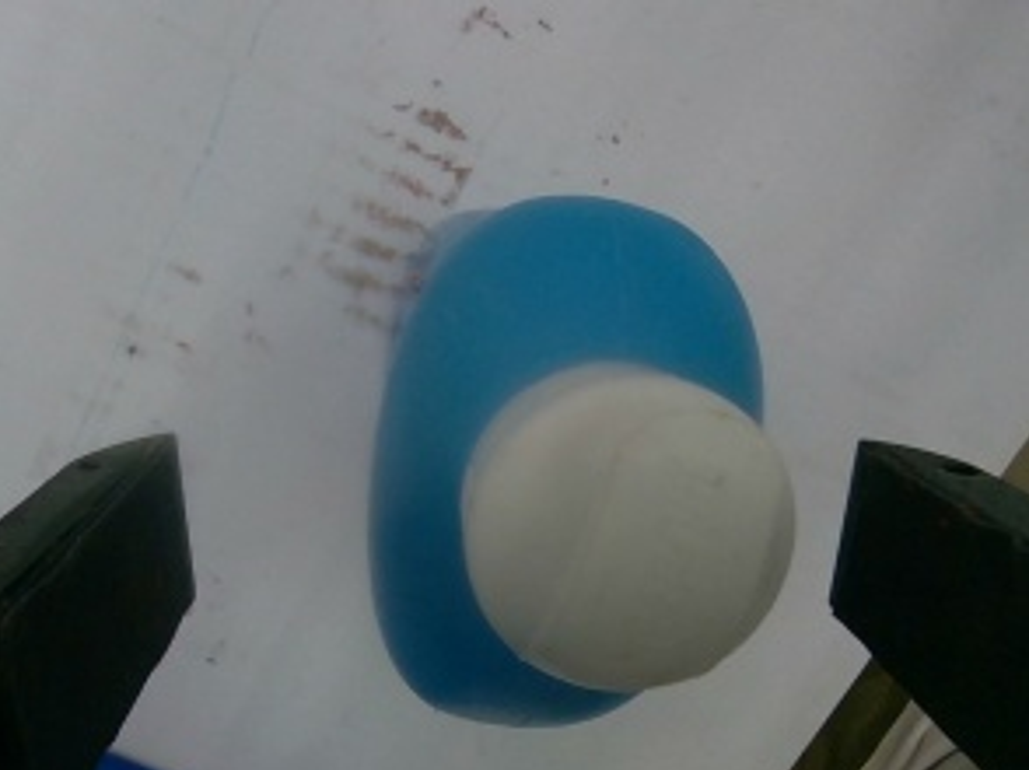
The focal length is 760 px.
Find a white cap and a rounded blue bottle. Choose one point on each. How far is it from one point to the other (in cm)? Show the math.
White cap: pixel (628, 498), depth ≈ 6.4 cm
Rounded blue bottle: pixel (575, 285), depth ≈ 9.0 cm
Difference across the image ≈ 2.3 cm
Depth difference = 9.0 - 6.4 = 2.6 cm
Distance = sqrt(difference across the image^2 + depth difference^2) = sqrt(2.3^2 + 2.6^2) = 3.5 cm
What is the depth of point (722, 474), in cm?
6.3
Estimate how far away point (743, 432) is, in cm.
6.4
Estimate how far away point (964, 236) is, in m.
0.26
